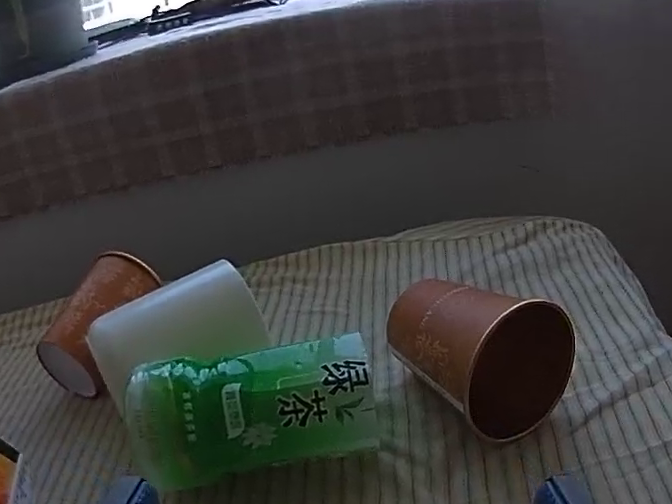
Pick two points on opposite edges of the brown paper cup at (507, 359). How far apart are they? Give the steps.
Real size: about 9.6 cm
Edges: (423, 280), (555, 404)
Size in the image = sqrt((555 - 423)^2 + (404 - 280)^2) = 181 px
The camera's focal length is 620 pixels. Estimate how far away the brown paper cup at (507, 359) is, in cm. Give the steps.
Distance = focal length * real size / size in the image = 620 * 9.6 / 181 = 32.9 cm
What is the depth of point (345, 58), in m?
0.53
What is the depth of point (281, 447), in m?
0.28
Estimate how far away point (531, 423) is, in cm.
30.2
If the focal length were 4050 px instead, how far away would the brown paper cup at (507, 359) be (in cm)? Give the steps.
Distance = focal length * real size / size in the image = 4050 * 9.6 / 181 = 214.8 cm
